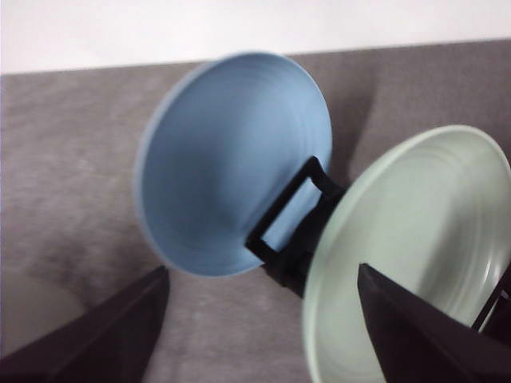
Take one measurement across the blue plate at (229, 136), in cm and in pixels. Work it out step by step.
True span ≈ 19.3 cm
Edge pixels: (160, 257), (293, 62)
Apparent span = √((293 - 160)² + (257 - 62)²) = 236 px
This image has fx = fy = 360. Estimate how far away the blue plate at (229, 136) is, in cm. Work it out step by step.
Distance from the camera = focal length × true span / apparent span = 360 × 19.3 / 236 = 29.4 cm
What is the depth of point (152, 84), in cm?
59.5
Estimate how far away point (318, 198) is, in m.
0.375
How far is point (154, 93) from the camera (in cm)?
58.2
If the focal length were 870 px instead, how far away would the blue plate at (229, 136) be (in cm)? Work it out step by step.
Distance from the camera = focal length × true span / apparent span = 870 × 19.3 / 236 = 71.1 cm
